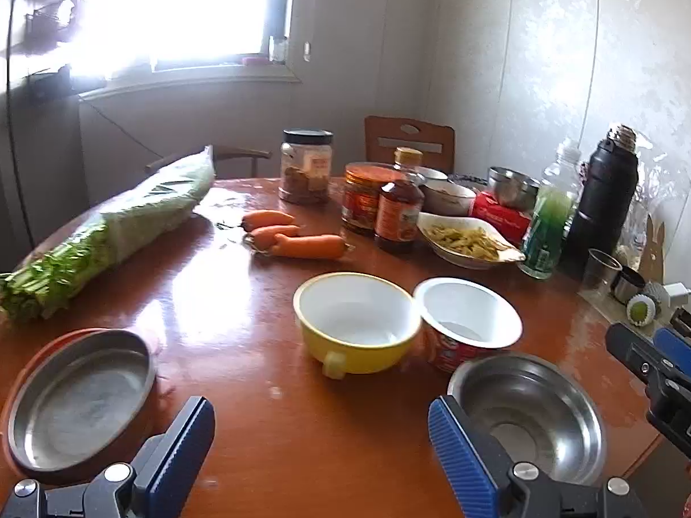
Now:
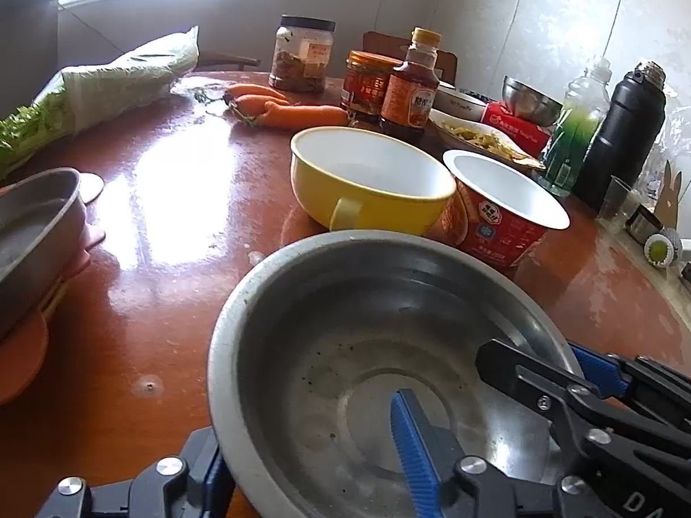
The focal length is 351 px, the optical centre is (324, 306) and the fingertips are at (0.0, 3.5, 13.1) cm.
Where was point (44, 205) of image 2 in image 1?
[118, 352]
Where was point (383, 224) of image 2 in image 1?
[364, 365]
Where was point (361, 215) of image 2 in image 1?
[346, 362]
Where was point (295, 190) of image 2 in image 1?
[300, 337]
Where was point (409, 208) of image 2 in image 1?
[383, 352]
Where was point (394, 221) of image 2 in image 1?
[373, 362]
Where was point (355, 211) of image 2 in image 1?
[341, 361]
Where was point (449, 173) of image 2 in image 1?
[417, 311]
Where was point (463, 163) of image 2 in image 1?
[433, 294]
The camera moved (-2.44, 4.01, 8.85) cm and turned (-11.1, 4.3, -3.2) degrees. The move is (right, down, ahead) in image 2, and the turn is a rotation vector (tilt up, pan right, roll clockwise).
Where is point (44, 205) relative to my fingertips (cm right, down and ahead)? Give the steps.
In image 1: (118, 352)
Lens distortion: too large to triangulate
Depth by eye ≈ 15.1 cm
Right of the camera ≈ -16.5 cm
Down from the camera ≈ -6.0 cm
Offset = (right, down, depth) - fingertips = (-16.5, -6.0, 15.1) - (0.0, 3.5, 13.1) = (-16.5, -9.5, 2.0) cm
Between the fingers? no
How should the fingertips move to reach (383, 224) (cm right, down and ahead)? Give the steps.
In image 1: (364, 365)
Lens distortion: small
Without the rotation = (364, 365) rotated by (11.1, -4.3, 3.2) degrees = (336, 298)
Disparity in y = 298 - 224 = 74 px
Pixels from centre = 298 - 306 = -8 px
Depth = (focal length · move down - pixels from centre · move ahead) / disparity = (351 · 4.01 - (-8) · 8.85) / 74 = (1407.51 - (-70.8)) / 74 = 1478.31 / 74 = 20.0 cm
Right of the camera ≈ 3.5 cm
Down from the camera ≈ -4.9 cm
Offset = (right, down, depth) - fingertips = (3.5, -4.9, 20.0) - (0.0, 3.5, 13.1) = (3.5, -8.4, 6.9) cm
Between the fingers? no
